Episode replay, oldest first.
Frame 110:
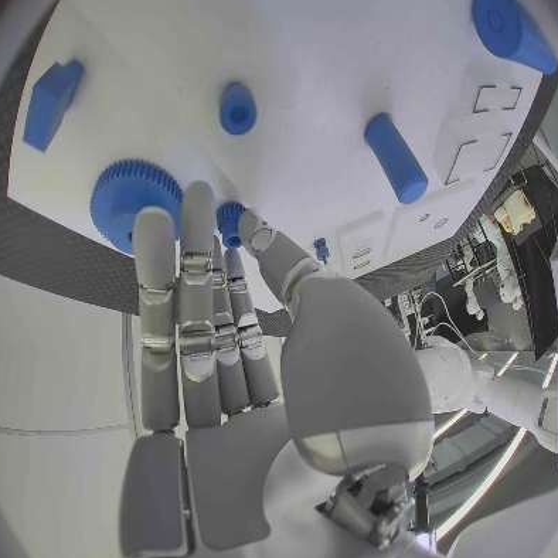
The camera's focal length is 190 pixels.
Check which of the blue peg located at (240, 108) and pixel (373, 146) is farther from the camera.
Pixel (373, 146)

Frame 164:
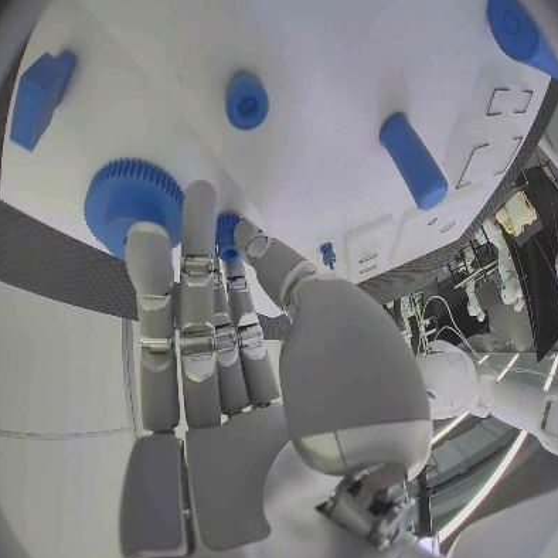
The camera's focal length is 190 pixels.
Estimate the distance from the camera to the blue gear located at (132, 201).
About 7.7cm

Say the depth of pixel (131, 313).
About 21.0cm

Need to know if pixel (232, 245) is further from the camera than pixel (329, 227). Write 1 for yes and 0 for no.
0

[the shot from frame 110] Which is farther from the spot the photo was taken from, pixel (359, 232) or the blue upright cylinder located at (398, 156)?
Pixel (359, 232)

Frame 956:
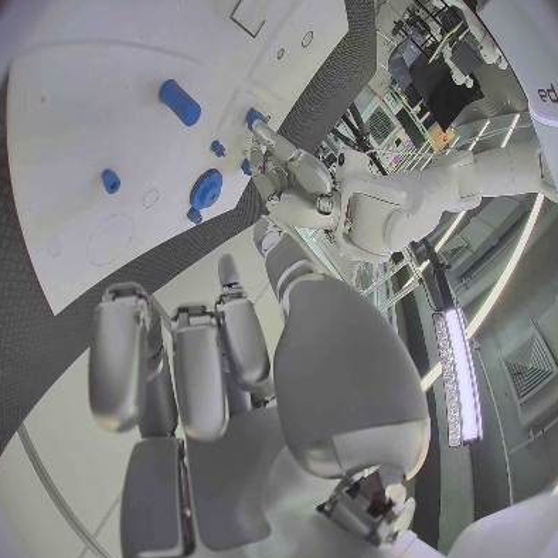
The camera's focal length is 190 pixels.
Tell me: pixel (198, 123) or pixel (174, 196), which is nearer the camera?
Pixel (198, 123)

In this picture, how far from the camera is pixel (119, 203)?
About 15.6cm

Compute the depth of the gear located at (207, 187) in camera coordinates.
About 26.7cm

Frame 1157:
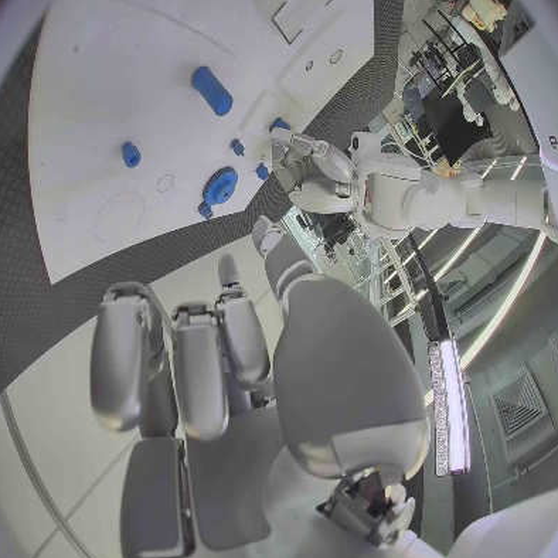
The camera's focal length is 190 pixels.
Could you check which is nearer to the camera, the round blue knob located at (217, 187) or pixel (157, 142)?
Pixel (157, 142)

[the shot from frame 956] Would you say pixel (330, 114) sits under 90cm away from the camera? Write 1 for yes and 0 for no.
1

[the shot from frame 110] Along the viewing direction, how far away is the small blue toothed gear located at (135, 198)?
About 8.5cm

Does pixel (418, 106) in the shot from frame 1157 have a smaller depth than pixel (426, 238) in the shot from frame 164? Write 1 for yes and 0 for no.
0

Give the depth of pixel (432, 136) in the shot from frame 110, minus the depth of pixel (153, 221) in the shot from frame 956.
-13.9cm

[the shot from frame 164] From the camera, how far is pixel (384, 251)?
About 21.9cm

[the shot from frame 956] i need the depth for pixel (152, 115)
About 12.5cm

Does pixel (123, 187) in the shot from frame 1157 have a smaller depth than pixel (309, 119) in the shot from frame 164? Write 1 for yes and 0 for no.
0

